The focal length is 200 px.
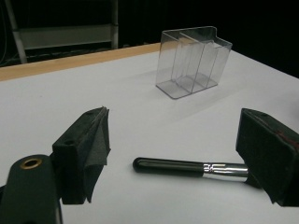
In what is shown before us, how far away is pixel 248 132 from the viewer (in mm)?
89

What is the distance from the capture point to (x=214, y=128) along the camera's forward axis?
30.9 cm

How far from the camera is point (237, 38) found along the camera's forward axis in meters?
0.791

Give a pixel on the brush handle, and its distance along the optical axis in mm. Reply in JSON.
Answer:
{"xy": [167, 166], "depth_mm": 226}

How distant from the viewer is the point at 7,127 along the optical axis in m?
0.264

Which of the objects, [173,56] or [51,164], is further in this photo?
[173,56]

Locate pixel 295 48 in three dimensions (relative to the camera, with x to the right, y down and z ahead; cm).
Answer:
(45.6, -20.1, 62.2)

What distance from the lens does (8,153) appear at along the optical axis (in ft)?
0.763

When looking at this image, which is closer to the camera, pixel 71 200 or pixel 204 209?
pixel 71 200

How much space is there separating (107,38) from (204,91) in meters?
1.611

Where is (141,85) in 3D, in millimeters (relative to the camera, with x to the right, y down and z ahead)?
(-15, -51, 386)

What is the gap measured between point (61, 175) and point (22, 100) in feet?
0.966

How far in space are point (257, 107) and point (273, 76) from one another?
0.563 feet

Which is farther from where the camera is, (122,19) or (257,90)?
(122,19)

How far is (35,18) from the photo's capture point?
1.430 metres

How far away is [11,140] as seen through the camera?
0.812ft

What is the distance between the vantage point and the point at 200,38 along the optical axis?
0.388 metres

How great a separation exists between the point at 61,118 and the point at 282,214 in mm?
292
